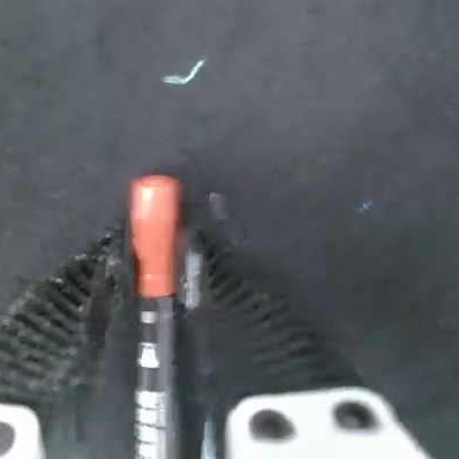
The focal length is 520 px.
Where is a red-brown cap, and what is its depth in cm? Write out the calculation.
Pixel: (157, 193)
Endpoints: (150, 297), (156, 176)
Size in the image = √((156 − 150)² + (297 − 176)²) = 121 px
True size ≈ 2.8 cm
Depth = focal length × true size / size in the image = 520 × 2.8 / 121 = 12.0 cm
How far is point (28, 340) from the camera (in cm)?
9.5
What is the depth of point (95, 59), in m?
0.116
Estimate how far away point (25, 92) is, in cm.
11.8
